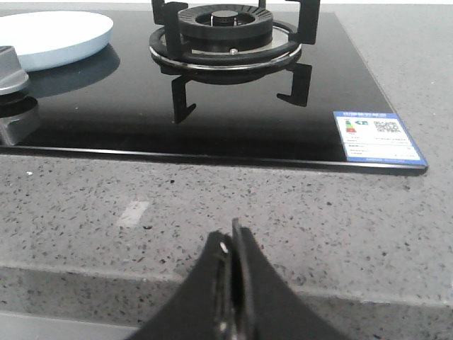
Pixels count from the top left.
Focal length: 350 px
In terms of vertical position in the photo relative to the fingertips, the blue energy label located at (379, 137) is further up.
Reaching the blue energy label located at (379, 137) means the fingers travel 10.0 cm right, 0.3 cm up and 13.0 cm forward.
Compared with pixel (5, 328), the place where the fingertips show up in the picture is higher.
